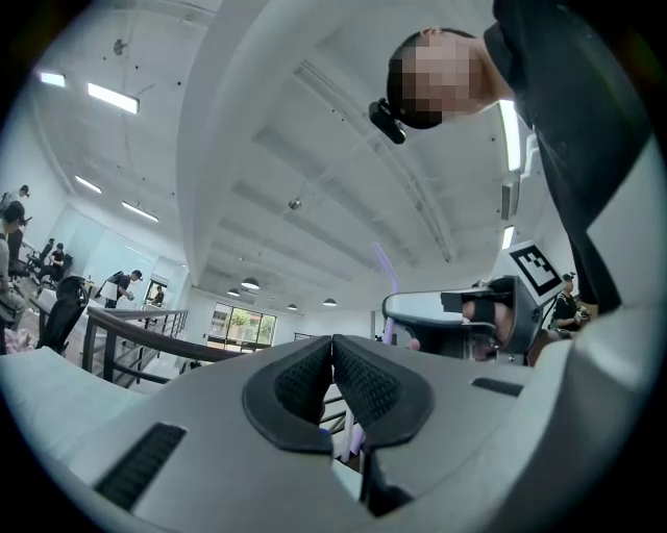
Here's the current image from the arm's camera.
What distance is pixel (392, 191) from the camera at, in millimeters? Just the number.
2650
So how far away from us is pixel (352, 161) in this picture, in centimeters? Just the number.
222.9
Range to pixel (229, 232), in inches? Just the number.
161.1
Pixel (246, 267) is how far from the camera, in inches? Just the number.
227.2
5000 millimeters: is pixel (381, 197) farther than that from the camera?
No.
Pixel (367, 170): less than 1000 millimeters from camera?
No.
